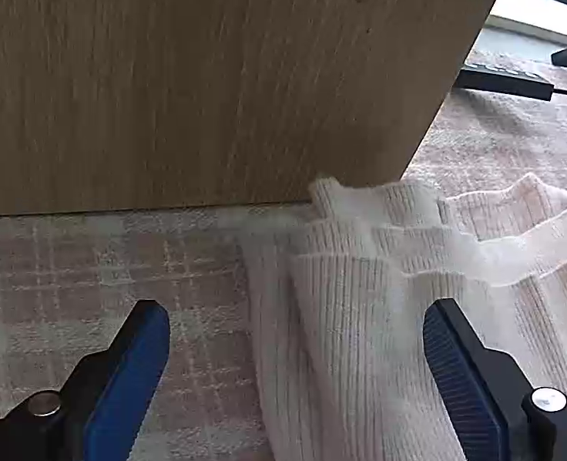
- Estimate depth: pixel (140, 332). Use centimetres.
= 10.4
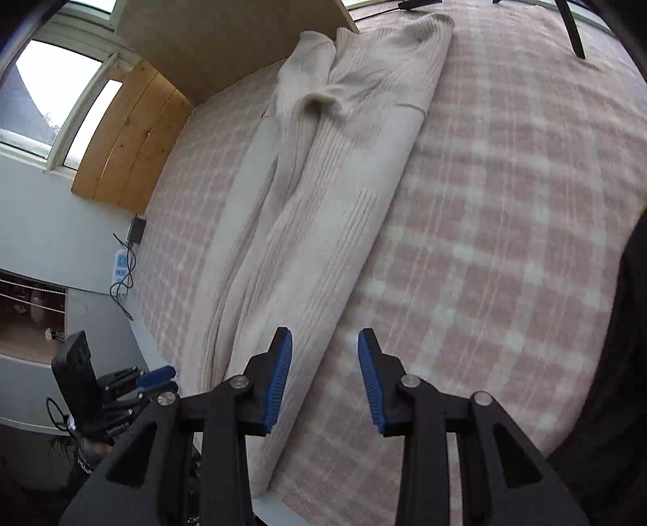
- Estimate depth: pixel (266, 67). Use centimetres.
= 32.6
